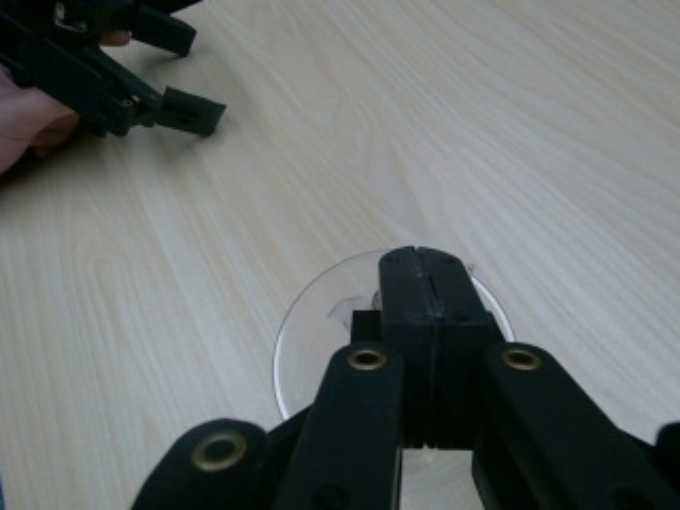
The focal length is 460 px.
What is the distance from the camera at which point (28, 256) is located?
11.36 inches

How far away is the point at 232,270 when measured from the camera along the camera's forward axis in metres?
0.263

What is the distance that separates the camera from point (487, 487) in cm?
7.3

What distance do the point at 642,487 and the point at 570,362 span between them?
18.3cm

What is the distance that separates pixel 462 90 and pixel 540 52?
0.220ft

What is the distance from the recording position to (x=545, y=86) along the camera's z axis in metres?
0.297

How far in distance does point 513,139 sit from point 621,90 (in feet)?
0.276

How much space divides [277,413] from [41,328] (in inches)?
5.65

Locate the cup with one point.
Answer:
(307, 330)

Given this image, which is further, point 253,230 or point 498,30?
point 498,30

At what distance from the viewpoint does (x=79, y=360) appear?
250mm

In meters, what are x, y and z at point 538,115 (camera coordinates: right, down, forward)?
(0.127, -0.089, 0.285)

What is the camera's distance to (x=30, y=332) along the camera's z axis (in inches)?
10.34

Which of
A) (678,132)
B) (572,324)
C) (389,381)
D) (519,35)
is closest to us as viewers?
(389,381)

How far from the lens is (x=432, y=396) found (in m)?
0.082

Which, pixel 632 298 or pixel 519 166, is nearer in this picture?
pixel 632 298

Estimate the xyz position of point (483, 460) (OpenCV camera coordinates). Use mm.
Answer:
(24, 34, 75)

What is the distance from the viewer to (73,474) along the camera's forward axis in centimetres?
22.2
